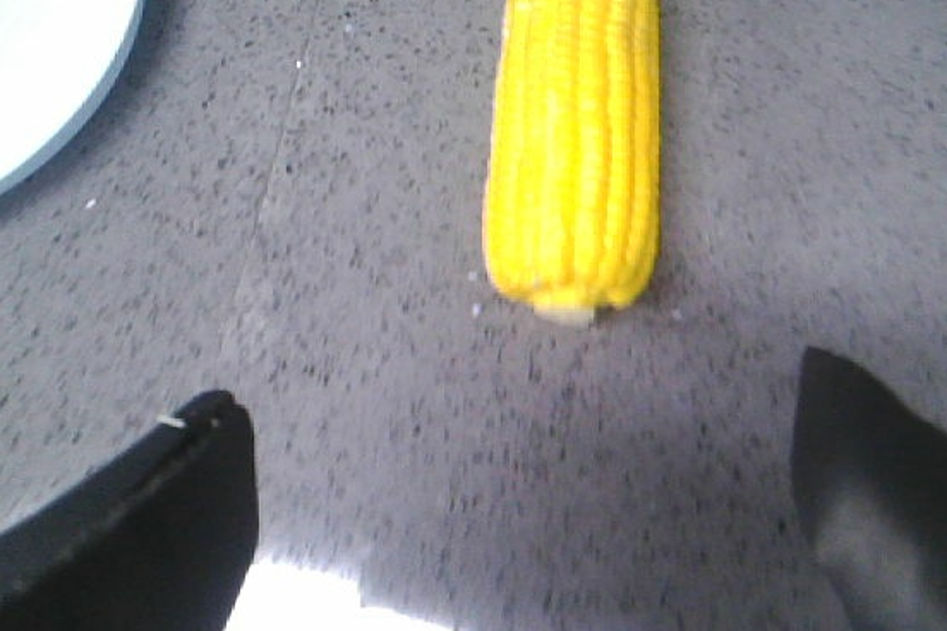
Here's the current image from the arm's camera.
is the corn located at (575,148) on the gripper's right side
Reply YES or NO.
Answer:
YES
how far is the corn off the gripper line vertically in the hand cam
Report lengths in cm. Just the number. Use signs: + is up.
Answer:
+0.5
How deep is the corn relative to the fingertips, in the gripper's pointing direction in cm? Just the number.
Answer:
13.1
